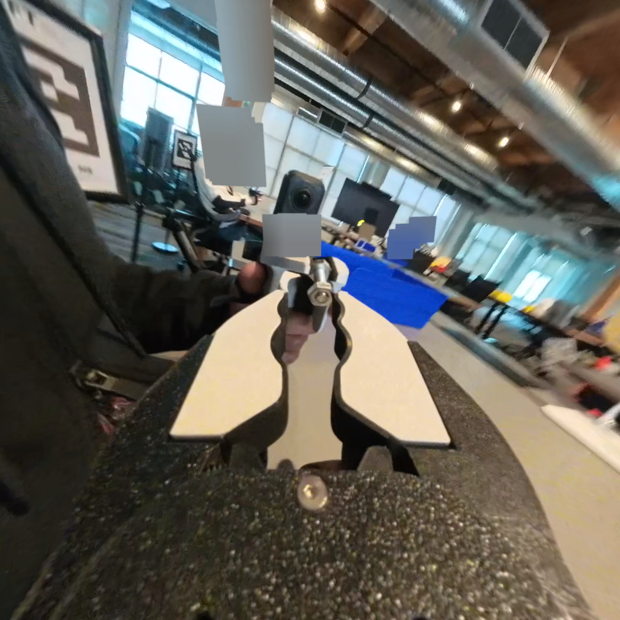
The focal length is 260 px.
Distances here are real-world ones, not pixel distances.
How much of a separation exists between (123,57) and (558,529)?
4.74m

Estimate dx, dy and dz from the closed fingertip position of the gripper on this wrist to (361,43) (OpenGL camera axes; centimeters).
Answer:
(70.1, 363.5, -341.9)

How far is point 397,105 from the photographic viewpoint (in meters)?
4.29

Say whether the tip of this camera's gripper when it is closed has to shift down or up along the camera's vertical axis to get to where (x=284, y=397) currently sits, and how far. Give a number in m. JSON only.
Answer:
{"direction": "down", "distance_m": 0.035}

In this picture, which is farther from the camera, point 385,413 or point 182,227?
point 182,227

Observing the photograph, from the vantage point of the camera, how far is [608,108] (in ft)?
9.56

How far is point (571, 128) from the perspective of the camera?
2.70m

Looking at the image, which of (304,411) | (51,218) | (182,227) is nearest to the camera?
(51,218)

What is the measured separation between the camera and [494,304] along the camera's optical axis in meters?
4.50

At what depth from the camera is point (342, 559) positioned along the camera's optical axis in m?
0.04

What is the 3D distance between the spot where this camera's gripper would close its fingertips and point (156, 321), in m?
0.20

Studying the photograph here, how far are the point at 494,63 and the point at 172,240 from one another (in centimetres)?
352.2

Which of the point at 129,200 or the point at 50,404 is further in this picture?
the point at 129,200

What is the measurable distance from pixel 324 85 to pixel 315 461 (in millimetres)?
5772

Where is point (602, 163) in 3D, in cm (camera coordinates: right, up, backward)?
(341.0, 171.0, -303.7)

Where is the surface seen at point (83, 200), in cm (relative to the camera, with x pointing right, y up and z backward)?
(-14.6, 7.1, -16.8)

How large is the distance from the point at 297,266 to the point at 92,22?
397.3 centimetres

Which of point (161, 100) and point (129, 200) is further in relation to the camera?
point (161, 100)

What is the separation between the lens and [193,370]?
7.8cm

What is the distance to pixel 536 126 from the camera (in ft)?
9.32

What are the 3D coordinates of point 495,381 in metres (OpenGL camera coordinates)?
(0.365, -0.141, -0.511)

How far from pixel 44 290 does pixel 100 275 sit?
0.05m

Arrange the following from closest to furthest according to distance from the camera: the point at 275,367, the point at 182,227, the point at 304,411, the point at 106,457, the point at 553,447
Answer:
the point at 106,457 → the point at 275,367 → the point at 304,411 → the point at 553,447 → the point at 182,227

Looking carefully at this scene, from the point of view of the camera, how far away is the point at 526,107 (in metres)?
2.61

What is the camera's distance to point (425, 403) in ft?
0.23

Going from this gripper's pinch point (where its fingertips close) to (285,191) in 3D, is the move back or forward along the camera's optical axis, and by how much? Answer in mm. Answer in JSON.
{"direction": "forward", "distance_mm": 117}

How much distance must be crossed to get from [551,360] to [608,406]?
2.79 meters
